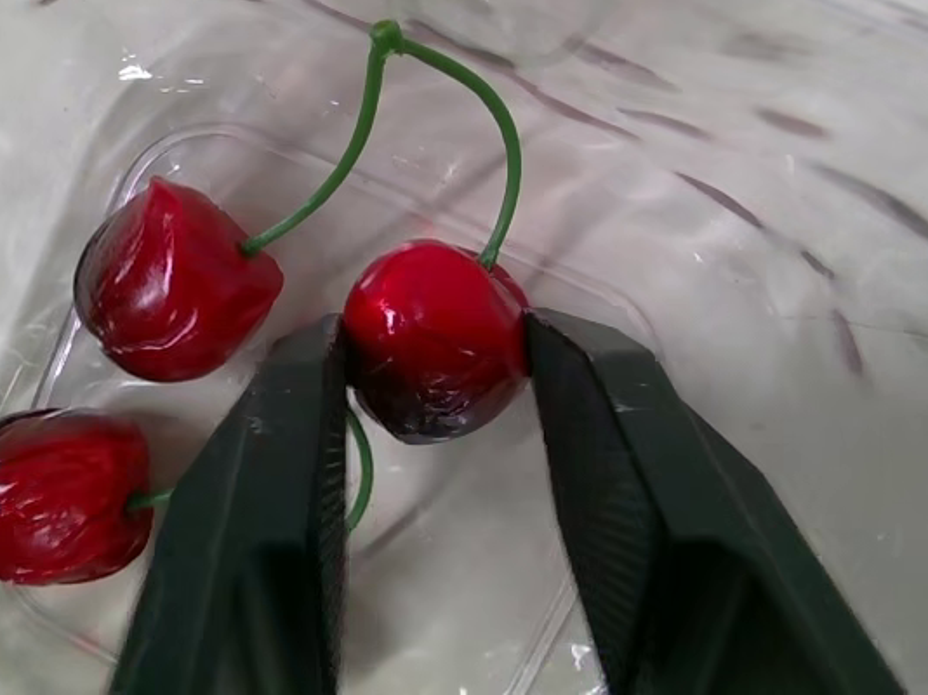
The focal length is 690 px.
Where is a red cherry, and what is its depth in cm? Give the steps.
Pixel: (171, 296)
Endpoints: (106, 353), (234, 220)
Apparent span = √((234 - 106)² + (353 - 220)²) = 185 px
True span ≈ 2.9 cm
Depth = focal length × true span / apparent span = 690 × 2.9 / 185 = 10.8 cm
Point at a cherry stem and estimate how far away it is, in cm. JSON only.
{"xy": [386, 39], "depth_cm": 11.0}
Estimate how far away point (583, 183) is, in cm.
11.6
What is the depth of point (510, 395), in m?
0.10
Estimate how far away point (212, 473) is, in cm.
6.6
